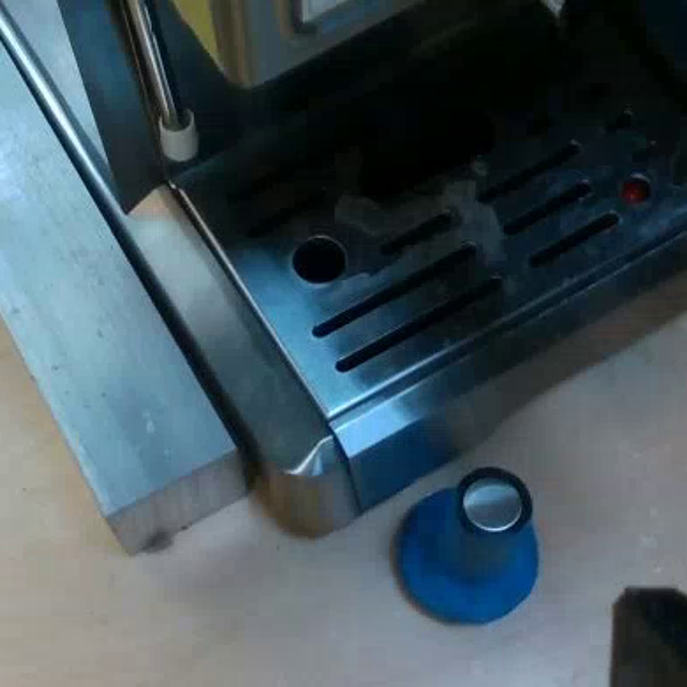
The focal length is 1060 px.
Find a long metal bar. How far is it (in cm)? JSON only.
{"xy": [41, 245], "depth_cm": 39.5}
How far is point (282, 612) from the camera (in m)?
0.392
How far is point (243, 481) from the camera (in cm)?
39.4
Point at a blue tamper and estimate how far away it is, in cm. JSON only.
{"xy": [469, 546], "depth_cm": 33.9}
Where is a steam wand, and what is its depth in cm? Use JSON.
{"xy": [159, 76], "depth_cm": 33.8}
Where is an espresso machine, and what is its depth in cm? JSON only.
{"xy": [428, 224], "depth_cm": 38.3}
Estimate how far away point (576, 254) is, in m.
0.375
